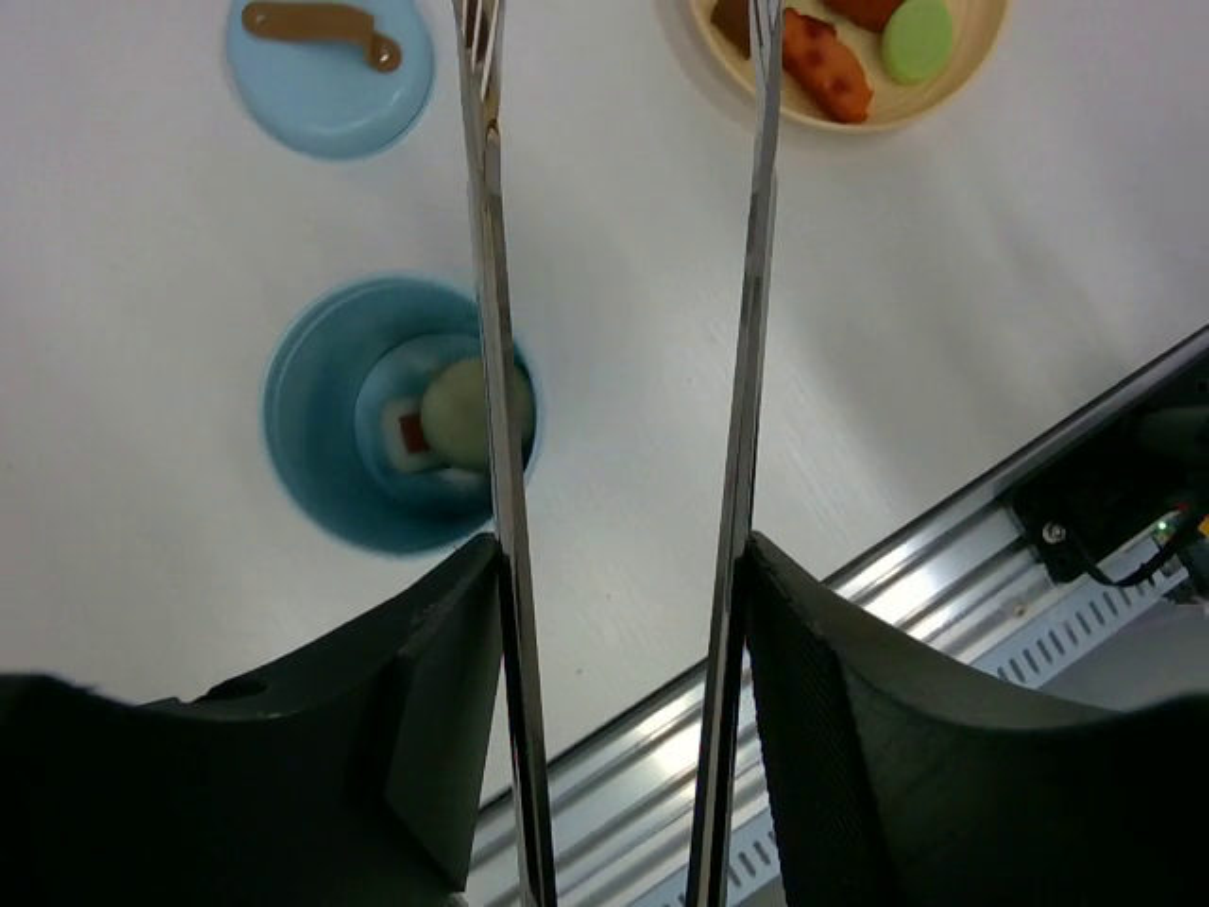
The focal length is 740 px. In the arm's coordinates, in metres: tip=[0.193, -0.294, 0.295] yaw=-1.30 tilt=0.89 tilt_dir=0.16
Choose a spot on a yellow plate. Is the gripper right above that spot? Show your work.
Yellow plate: pixel (900, 104)
Spot straight below the gripper: (563, 494)
Gap right in the picture ≈ 0.203 m
Gap up in the picture ≈ 0.233 m
Picture right, in the arm's axes = (cos(yaw), sin(yaw)) = (cos(-1.30), sin(-1.30)) = (0.267, -0.964)
Picture up, in the arm's axes = (-sin(yaw), cos(yaw)) = (0.964, 0.267)
Move = gap right * picture right + gap up * picture up = 0.203 * (0.267, -0.964) + 0.233 * (0.964, 0.267) = (0.279, -0.133) m
New position = tip + move = (0.193, -0.294) + (0.279, -0.133) = (0.472, -0.427) m
Length of the move = sqrt(0.279^2 + (-0.133)^2) = 0.309 m
Lined up (within 0.02 m)? 0.309 >= 0.02, so no
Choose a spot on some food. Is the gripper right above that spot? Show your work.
Food: pixel (820, 65)
Spot straight below the gripper: (563, 494)
Gap right in the picture ≈ 0.147 m
Gap up in the picture ≈ 0.245 m
Picture right, in the arm's axes = (cos(yaw), sin(yaw)) = (cos(-1.30), sin(-1.30)) = (0.267, -0.964)
Picture up, in the arm's axes = (-sin(yaw), cos(yaw)) = (0.964, 0.267)
Move = gap right * picture right + gap up * picture up = 0.147 * (0.267, -0.964) + 0.245 * (0.964, 0.267) = (0.275, -0.076) m
New position = tip + move = (0.193, -0.294) + (0.275, -0.076) = (0.468, -0.370) m
Length of the move = sqrt(0.275^2 + (-0.076)^2) = 0.285 m
Lined up (within 0.02 m)? 0.285 >= 0.02, so no
